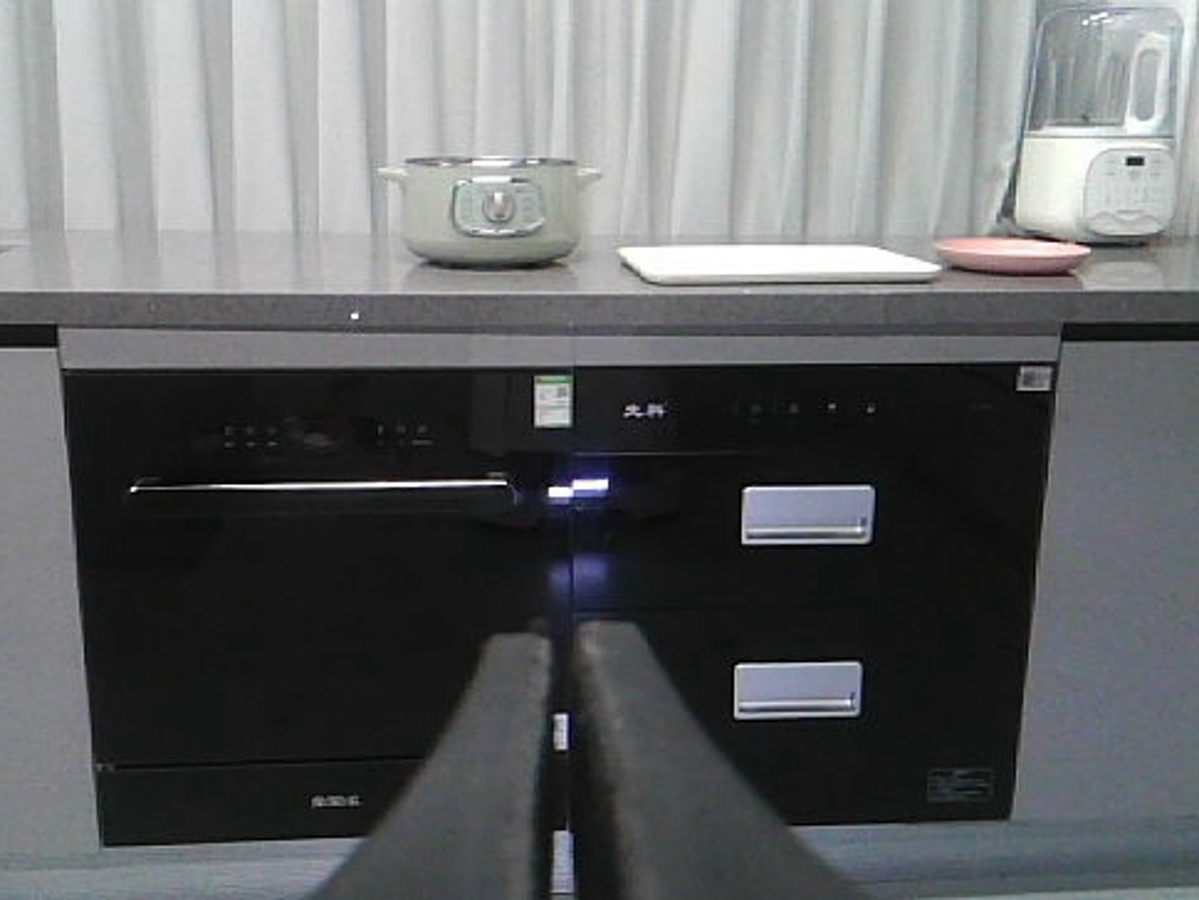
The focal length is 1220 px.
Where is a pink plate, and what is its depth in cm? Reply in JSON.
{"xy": [1014, 255], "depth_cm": 154.7}
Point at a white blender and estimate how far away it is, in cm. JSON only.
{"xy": [1098, 122], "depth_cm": 188.7}
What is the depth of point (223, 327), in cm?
138.1
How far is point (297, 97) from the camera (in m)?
1.970
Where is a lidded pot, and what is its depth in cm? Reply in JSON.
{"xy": [488, 208], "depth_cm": 152.4}
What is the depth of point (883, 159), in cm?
202.6
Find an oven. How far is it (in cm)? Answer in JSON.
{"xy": [312, 579], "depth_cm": 146.0}
